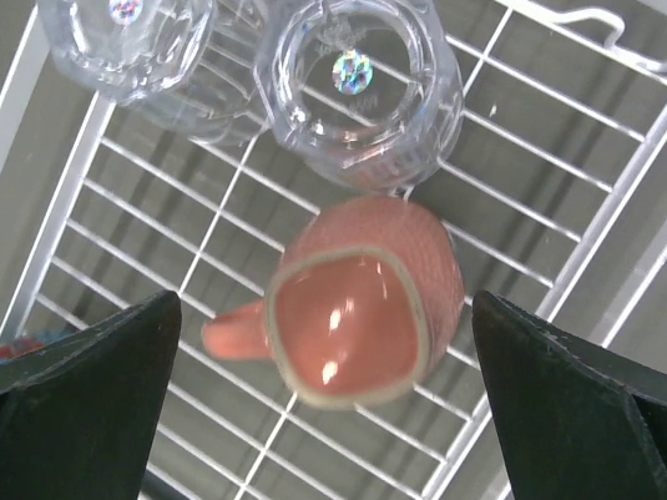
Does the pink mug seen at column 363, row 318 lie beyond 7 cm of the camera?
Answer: yes
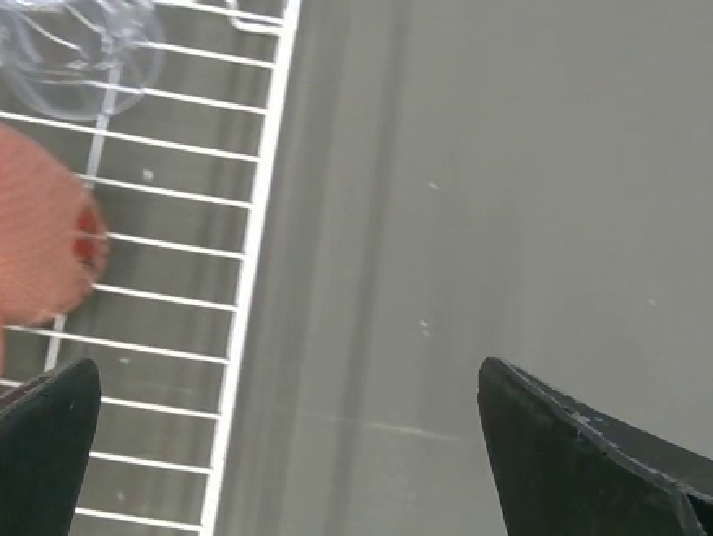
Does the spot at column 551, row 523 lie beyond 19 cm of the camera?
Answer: no
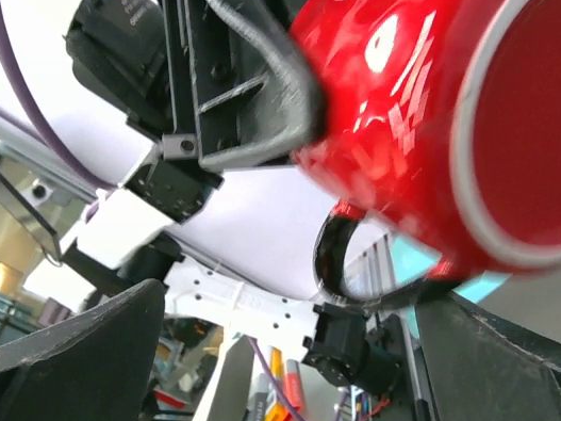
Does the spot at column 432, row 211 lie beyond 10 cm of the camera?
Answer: no
